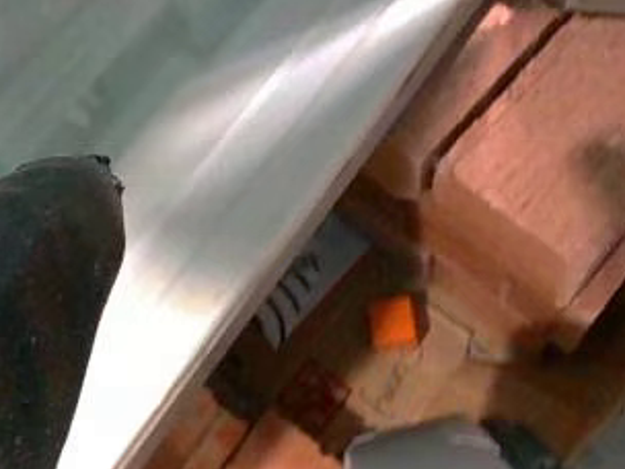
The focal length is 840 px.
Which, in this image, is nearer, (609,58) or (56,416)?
(56,416)

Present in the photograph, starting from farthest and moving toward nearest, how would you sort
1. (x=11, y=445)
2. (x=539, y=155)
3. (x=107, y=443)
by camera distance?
(x=539, y=155), (x=107, y=443), (x=11, y=445)

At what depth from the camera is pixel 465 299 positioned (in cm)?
54.0

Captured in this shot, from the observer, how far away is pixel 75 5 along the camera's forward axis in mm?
316

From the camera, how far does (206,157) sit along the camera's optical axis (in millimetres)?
364

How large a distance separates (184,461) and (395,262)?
20.3 centimetres

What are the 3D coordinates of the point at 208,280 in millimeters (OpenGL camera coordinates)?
(-42, -19, -345)

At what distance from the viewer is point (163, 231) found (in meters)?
0.353

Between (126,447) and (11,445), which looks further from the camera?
(126,447)

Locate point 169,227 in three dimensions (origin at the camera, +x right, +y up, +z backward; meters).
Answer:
(-0.060, 0.003, -0.353)

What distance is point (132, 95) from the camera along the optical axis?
368 millimetres

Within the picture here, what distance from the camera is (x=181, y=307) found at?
341mm

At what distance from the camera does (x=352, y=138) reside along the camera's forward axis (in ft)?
1.203

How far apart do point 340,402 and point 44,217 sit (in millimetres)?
507

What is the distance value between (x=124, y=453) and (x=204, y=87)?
16.0 cm

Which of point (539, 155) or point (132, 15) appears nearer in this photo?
point (132, 15)

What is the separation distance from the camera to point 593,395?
1.684 feet

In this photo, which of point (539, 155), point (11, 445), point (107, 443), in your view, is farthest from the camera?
point (539, 155)

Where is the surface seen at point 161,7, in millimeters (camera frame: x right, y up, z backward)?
(-66, 99, -357)

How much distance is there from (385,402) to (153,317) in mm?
264

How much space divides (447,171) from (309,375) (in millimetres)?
214

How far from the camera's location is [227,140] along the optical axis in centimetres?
36.7

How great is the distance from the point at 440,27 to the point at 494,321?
0.224 m
